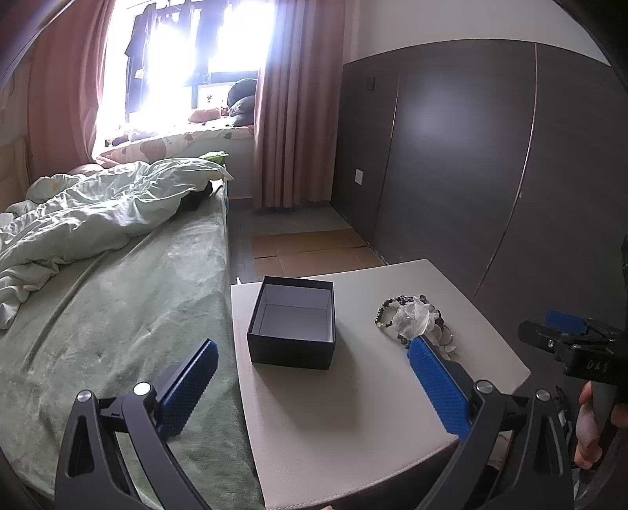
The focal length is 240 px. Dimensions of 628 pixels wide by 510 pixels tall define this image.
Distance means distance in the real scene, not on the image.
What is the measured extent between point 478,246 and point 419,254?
0.344 meters

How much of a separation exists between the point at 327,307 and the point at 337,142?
1640 millimetres

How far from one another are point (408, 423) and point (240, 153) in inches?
70.59

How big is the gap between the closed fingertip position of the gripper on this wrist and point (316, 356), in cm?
17.4

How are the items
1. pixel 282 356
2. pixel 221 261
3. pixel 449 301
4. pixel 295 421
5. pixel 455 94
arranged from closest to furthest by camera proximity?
pixel 295 421
pixel 282 356
pixel 449 301
pixel 221 261
pixel 455 94

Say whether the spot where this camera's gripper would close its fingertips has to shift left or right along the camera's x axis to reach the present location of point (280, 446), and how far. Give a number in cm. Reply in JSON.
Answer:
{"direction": "left", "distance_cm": 3.7}

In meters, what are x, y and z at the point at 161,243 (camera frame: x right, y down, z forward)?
(-0.396, -0.068, 0.534)

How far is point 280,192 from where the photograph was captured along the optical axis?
1.691 m

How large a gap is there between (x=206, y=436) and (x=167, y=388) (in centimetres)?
22.3

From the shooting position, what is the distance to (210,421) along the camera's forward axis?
0.226 m

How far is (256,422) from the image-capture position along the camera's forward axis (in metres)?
0.234

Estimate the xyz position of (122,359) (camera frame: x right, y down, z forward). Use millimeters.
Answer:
(-288, 137, 258)

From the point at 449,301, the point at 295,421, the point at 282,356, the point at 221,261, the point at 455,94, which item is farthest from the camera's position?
the point at 455,94

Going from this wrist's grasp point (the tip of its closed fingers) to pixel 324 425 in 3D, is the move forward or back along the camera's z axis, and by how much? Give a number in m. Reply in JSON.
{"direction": "forward", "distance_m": 0.109}

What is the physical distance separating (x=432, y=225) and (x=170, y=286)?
0.979 meters

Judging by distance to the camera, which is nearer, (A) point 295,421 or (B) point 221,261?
(A) point 295,421

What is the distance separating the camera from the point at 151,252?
496 millimetres

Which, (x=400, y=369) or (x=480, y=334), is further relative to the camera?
(x=480, y=334)

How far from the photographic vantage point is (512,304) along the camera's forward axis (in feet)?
1.953

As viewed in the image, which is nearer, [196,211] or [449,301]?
[449,301]

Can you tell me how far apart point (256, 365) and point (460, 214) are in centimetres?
87.1

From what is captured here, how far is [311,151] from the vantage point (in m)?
1.618

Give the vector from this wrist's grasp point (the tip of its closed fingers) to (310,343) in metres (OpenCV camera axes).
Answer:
(-0.003, 0.052, 0.142)

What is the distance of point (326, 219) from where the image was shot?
1765 mm

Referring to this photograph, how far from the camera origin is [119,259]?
1.515 feet

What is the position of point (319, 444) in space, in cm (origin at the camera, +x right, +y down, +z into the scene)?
(0.6, 19.6, 21.8)

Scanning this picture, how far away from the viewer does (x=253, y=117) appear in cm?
147.6
